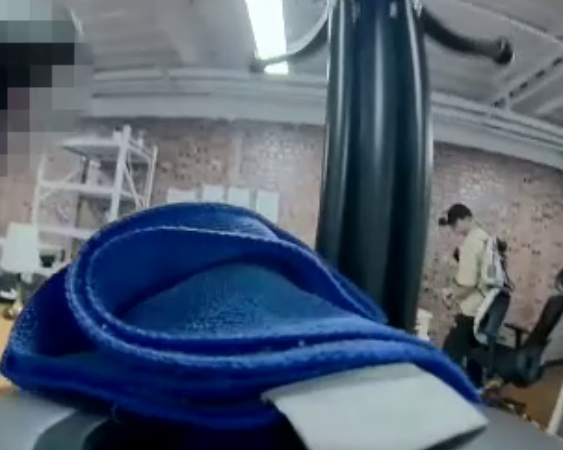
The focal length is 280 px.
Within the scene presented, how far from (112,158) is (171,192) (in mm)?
687

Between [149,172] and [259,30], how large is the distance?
1680mm

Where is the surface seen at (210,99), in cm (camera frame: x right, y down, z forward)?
(-64.9, -119.9, 247.1)

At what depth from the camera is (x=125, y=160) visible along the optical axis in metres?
1.977

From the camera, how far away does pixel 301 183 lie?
245.8 cm

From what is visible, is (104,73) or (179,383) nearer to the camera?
(179,383)

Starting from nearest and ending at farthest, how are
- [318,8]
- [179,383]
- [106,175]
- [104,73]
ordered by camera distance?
[179,383] < [318,8] < [104,73] < [106,175]

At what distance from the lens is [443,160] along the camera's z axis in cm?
247.6

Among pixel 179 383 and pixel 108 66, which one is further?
pixel 108 66

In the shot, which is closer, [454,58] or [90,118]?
[454,58]

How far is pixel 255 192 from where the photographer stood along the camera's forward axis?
2451 millimetres

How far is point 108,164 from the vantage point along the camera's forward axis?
2407 millimetres

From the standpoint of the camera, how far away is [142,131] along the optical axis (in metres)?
2.500

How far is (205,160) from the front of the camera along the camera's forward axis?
2471mm

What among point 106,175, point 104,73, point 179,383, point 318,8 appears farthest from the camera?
point 106,175

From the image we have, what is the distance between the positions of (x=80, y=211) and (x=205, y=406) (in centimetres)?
304.2

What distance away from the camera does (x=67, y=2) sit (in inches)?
57.13

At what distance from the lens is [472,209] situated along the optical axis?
2.445m

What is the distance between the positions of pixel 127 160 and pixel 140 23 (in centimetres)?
118.5

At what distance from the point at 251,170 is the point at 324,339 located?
96.89 inches

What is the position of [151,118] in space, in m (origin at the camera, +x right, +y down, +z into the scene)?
(-1.278, -1.079, 2.505)

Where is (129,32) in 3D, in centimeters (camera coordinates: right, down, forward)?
(-128.0, -170.2, 193.5)

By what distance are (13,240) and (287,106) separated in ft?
7.556
